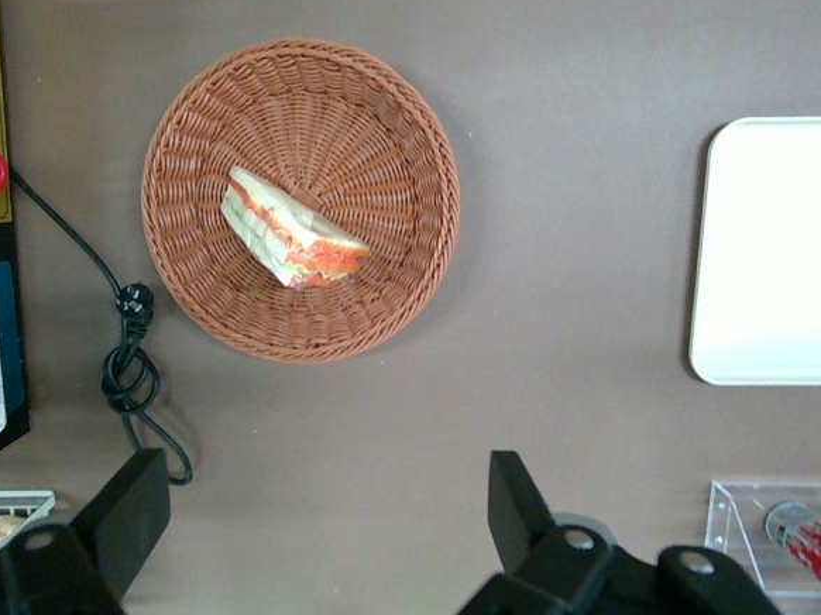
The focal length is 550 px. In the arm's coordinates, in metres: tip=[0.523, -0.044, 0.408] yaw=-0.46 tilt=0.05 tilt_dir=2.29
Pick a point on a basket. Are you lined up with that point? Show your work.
Basket: at (311, 114)
Spot straight below the gripper: (376, 278)
Gap right in the picture ≈ -0.062 m
Gap up in the picture ≈ 0.159 m
Picture right, in the arm's axes = (cos(yaw), sin(yaw)) = (cos(-0.46), sin(-0.46)) = (0.896, -0.444)
Picture up, in the arm's axes = (-sin(yaw), cos(yaw)) = (0.444, 0.896)
Move = gap right * picture right + gap up * picture up = -0.062 * (0.896, -0.444) + 0.159 * (0.444, 0.896) = (0.015, 0.170) m
Target = tip + move = (0.523, -0.044) + (0.015, 0.170) = (0.538, 0.126) m
Distance to move = sqrt(0.015^2 + 0.170^2) = 0.171 m
Lined up (within 0.02 m)? 0.171 >= 0.02, so no
